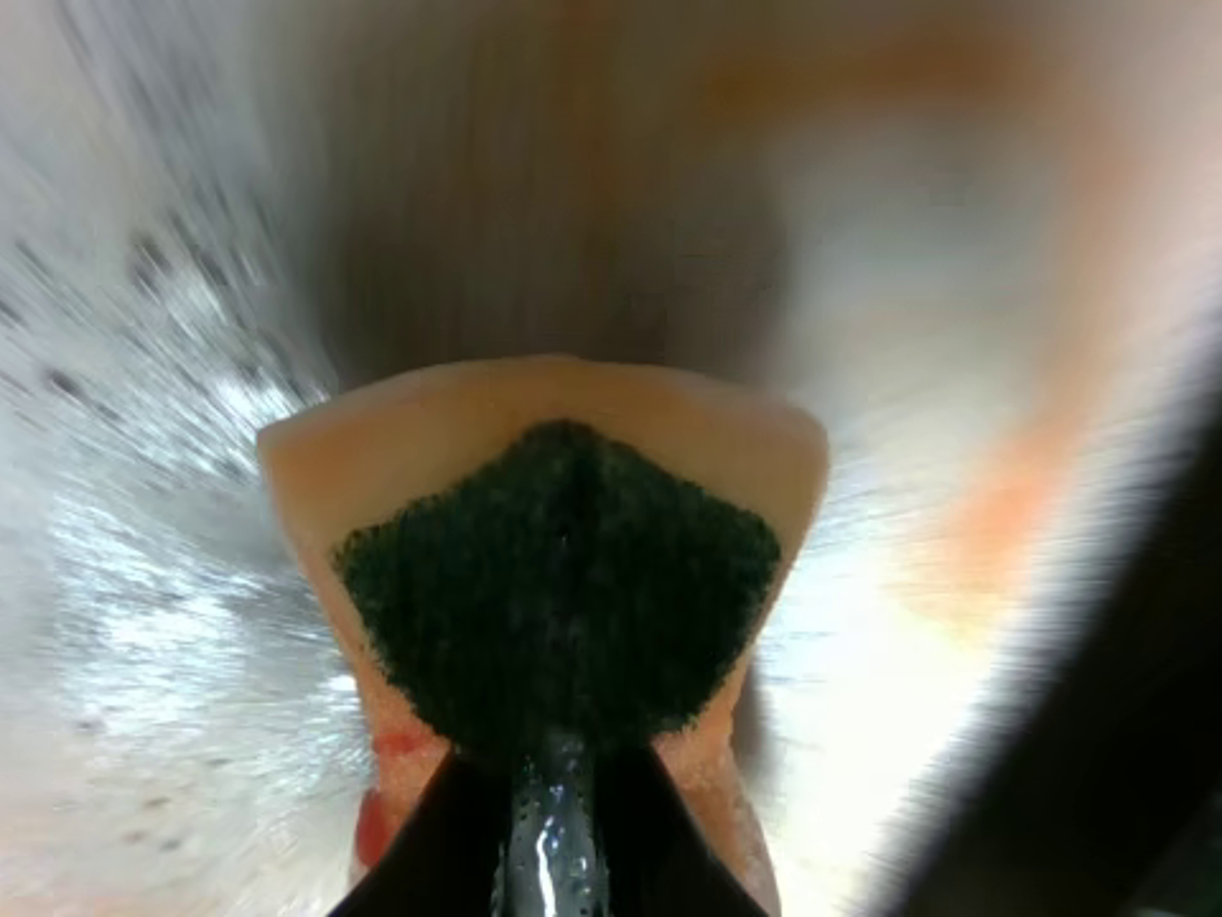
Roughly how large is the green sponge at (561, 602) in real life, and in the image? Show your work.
Physical size: about 3.8 cm
Endpoints: (405, 694), (731, 504)
Apparent size = sqrt((731 - 405)^2 + (694 - 504)^2) = 377 px
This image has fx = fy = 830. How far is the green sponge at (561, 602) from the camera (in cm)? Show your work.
Distance = focal length * physical size / apparent size = 830 * 3.8 / 377 = 8.4 cm
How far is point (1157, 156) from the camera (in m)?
0.10
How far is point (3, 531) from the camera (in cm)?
11.1
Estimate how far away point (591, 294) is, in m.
0.10
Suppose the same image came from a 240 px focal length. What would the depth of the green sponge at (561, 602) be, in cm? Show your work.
Distance = focal length * physical size / apparent size = 240 * 3.8 / 377 = 2.4 cm
